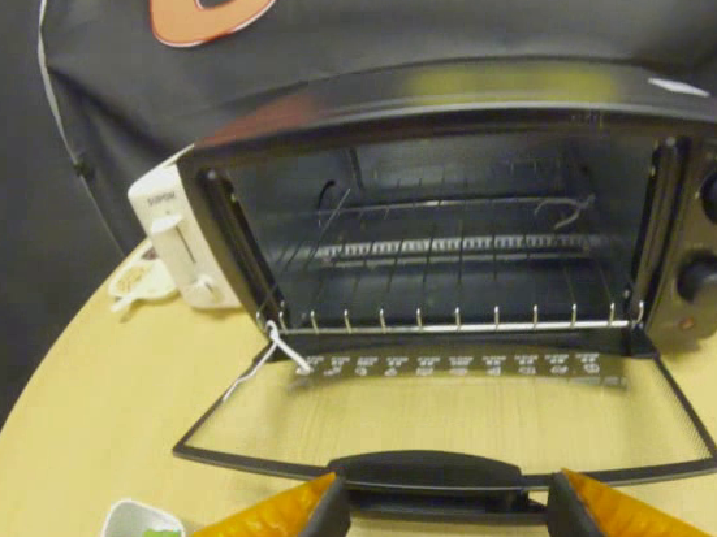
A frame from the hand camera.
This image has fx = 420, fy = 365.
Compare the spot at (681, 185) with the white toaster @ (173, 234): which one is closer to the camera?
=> the spot at (681, 185)
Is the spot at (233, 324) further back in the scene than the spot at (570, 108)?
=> yes
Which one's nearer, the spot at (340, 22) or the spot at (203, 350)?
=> the spot at (203, 350)
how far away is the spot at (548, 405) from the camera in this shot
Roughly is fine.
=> approx. 225 mm
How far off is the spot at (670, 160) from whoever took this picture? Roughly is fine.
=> approx. 151 mm
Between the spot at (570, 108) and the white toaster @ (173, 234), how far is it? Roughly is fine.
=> approx. 316 mm
